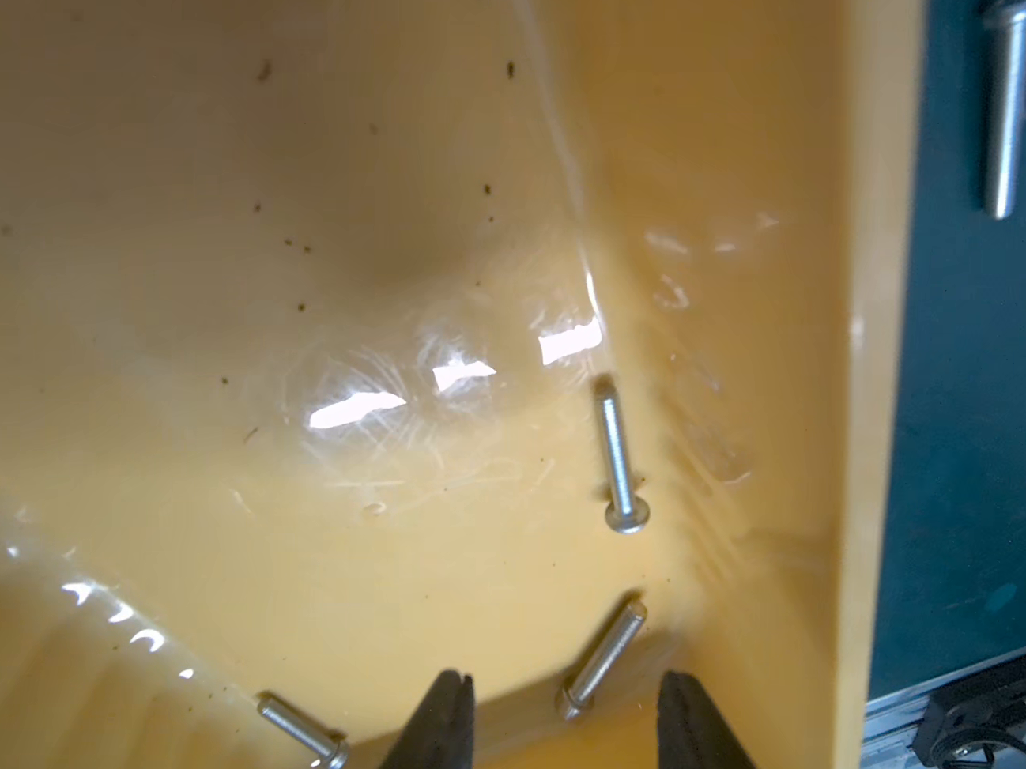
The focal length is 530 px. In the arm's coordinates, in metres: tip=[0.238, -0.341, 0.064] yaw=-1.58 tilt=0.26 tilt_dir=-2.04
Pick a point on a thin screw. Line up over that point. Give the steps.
Thin screw: pixel (579, 687)
Spot straight below the gripper: (523, 500)
Error right in the image ~ 0.015 m
Error up in the image ~ -0.079 m
Image right, in the arm's axes = (cos(yaw), sin(yaw)) = (cos(-1.58), sin(-1.58)) = (-0.009, -1.000)
Image up, in the arm's axes = (-sin(yaw), cos(yaw)) = (1.000, -0.009)
Move = error right * image right + error up * image up = 0.015 * (-0.009, -1.000) + (-0.079) * (1.000, -0.009) = (-0.079, -0.014) m
New position = tip + move = (0.238, -0.341) + (-0.079, -0.014) = (0.159, -0.355) m
Length of the move = sqrt((-0.079)**2 + (-0.014)**2) = 0.080 m
Lined up already (within 0.02 m)? 0.080 >= 0.02, so no
